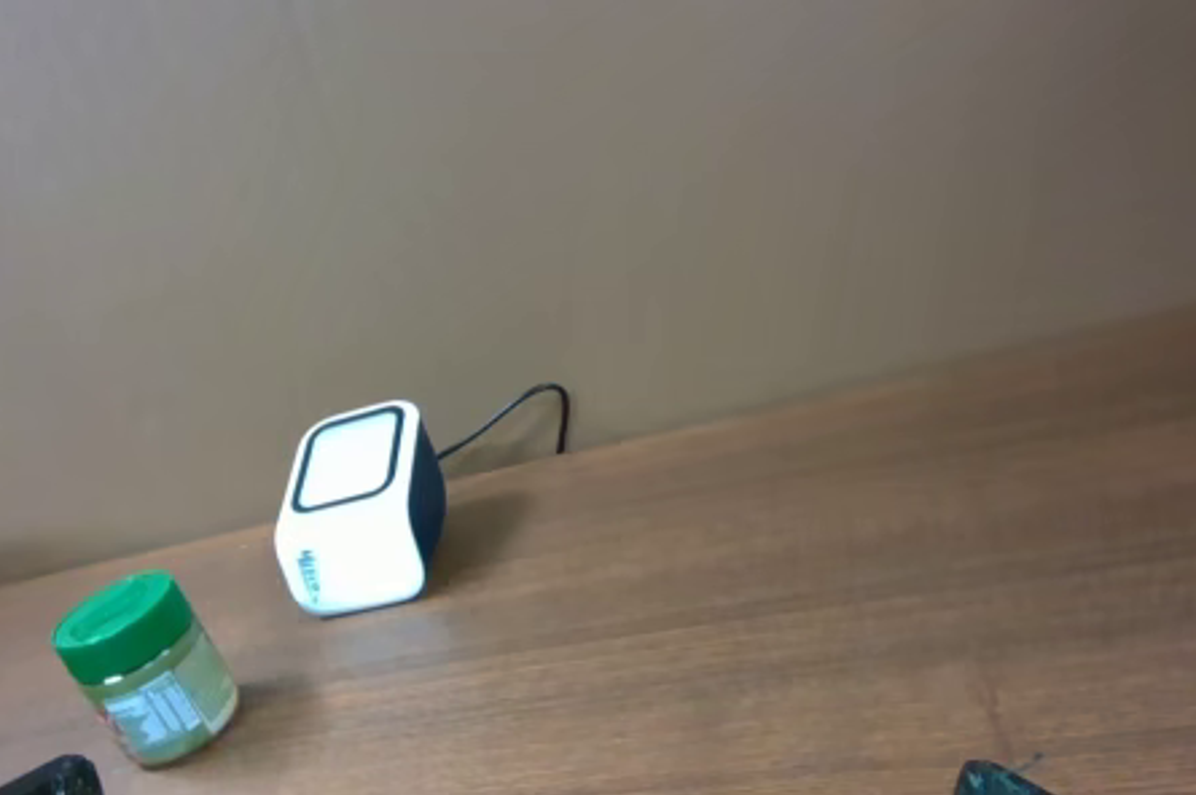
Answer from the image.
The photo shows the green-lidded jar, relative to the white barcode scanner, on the left.
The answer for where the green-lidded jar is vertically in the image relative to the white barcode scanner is down.
